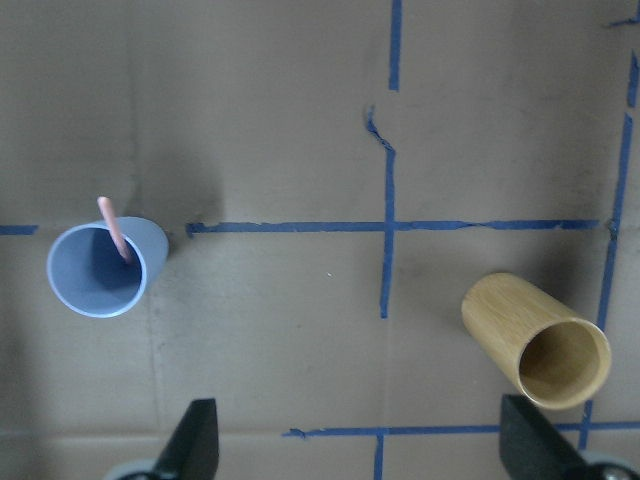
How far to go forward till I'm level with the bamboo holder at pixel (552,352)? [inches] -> 11.0 in more.
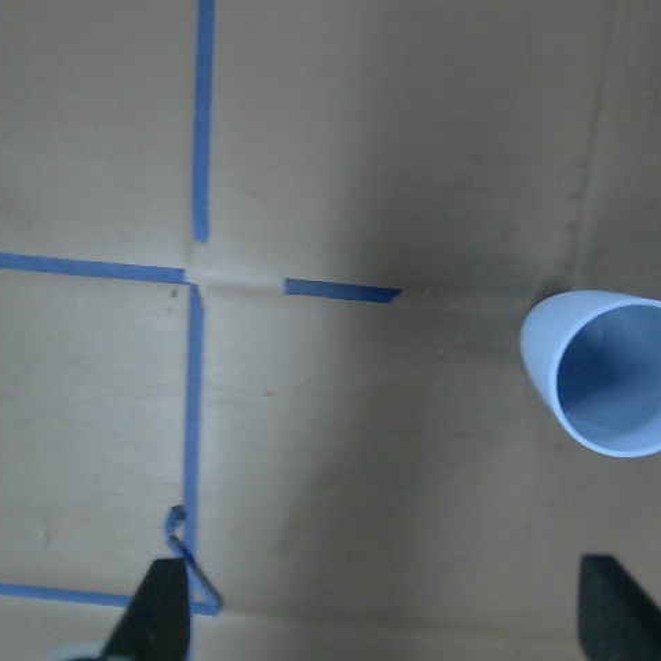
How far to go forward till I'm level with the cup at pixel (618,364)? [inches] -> 8.8 in more.
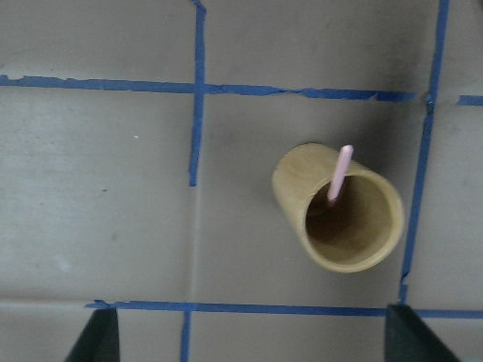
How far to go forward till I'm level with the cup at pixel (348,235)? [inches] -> 9.3 in more.
